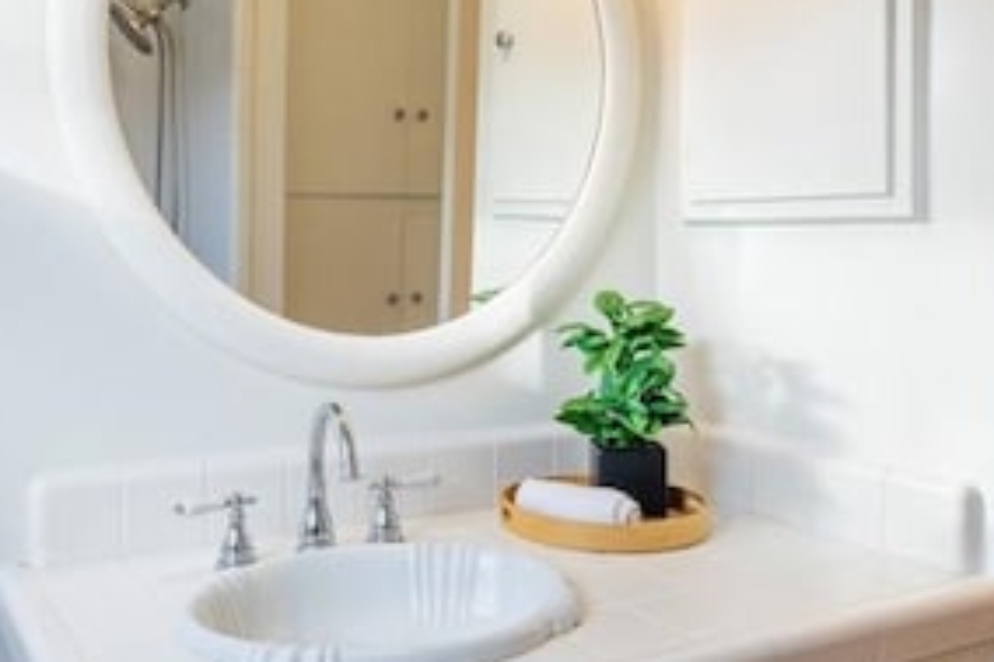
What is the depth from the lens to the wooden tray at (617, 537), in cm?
131.0
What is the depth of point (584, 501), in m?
1.326
